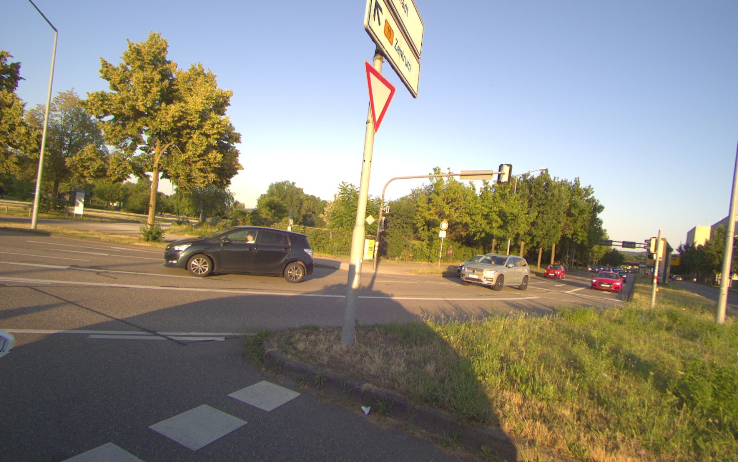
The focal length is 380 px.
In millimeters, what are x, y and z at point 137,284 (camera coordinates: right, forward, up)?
(-5163, 8405, -923)

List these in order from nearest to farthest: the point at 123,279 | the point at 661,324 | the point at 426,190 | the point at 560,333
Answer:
the point at 560,333
the point at 123,279
the point at 661,324
the point at 426,190

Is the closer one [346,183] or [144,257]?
[144,257]

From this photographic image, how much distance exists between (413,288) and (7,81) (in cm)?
2453

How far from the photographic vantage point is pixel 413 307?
9913 millimetres

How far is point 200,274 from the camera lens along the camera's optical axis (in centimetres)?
1145

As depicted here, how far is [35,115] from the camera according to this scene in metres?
27.0

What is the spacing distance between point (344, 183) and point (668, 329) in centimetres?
2601

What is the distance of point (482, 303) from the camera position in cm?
1260

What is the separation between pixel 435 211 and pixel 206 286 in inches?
1021

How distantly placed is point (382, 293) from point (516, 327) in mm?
6213

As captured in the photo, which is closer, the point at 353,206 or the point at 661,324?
the point at 661,324

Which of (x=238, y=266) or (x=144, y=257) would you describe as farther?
(x=144, y=257)

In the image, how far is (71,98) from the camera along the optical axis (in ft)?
90.7

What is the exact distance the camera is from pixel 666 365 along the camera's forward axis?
5719mm

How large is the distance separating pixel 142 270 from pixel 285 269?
397cm

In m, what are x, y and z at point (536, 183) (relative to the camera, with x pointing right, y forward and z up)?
(17.40, 39.72, 5.87)

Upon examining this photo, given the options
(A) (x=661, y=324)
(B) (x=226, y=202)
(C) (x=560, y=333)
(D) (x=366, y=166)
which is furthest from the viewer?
(B) (x=226, y=202)

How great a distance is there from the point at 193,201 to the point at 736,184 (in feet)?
167

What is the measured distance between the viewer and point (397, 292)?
12.9 metres

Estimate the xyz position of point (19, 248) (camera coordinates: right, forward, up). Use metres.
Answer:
(-11.18, 12.05, -0.23)

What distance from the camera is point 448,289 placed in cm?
1640

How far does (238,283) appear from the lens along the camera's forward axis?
10.6m
